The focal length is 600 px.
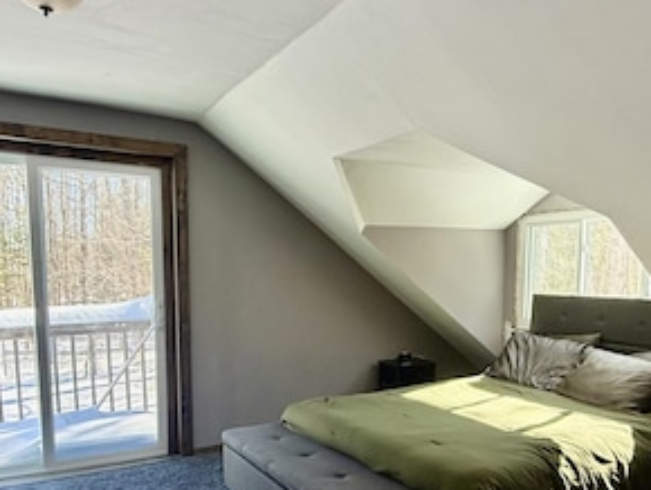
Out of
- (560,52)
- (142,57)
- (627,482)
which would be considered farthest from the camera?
(142,57)

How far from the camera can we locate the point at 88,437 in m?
4.09

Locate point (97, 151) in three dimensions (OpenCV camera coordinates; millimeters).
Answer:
(-1393, -529, 3979)

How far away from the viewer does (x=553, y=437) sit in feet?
8.46

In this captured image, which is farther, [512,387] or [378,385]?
[378,385]

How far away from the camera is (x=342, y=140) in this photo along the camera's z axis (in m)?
3.34

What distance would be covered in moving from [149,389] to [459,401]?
2277 millimetres

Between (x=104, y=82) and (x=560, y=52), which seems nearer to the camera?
(x=560, y=52)

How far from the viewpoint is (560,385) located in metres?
3.56

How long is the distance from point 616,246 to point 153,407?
3466 millimetres

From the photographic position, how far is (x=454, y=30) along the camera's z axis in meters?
2.16

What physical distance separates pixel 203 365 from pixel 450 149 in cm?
224

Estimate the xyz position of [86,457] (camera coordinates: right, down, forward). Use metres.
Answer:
(-1.59, 1.44, 3.94)

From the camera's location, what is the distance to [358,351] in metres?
4.85

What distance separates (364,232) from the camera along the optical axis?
3971mm

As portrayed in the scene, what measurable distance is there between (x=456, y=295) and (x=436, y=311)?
23 centimetres

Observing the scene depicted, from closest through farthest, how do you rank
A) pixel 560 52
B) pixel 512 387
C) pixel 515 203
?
pixel 560 52 < pixel 512 387 < pixel 515 203

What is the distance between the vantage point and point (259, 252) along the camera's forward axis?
4444 millimetres

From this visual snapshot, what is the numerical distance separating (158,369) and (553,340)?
8.97ft

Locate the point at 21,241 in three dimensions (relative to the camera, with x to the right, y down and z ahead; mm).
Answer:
(-1846, 24, 3873)

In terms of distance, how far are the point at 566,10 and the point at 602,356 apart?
239 cm

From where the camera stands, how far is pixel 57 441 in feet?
12.8

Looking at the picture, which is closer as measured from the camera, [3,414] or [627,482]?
[627,482]
